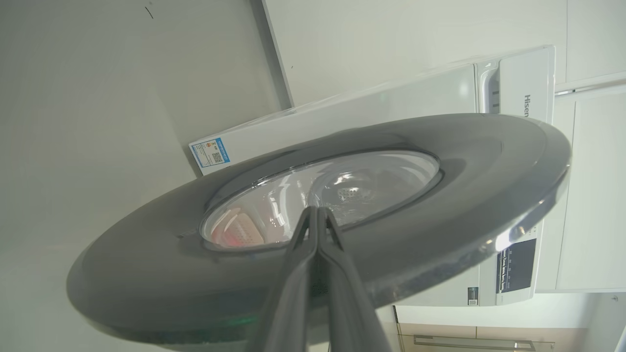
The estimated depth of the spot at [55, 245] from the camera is 14.8 inches.
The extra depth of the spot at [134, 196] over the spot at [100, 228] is 3.0 inches.
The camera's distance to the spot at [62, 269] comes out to 14.9 inches.
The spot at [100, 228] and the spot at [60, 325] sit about 6.4 inches from each other.
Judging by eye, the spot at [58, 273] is 14.7 inches from the camera.
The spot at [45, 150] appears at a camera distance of 15.4 inches.
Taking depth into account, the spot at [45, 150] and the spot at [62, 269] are 8.0 inches apart.
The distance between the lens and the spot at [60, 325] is 14.0 inches.
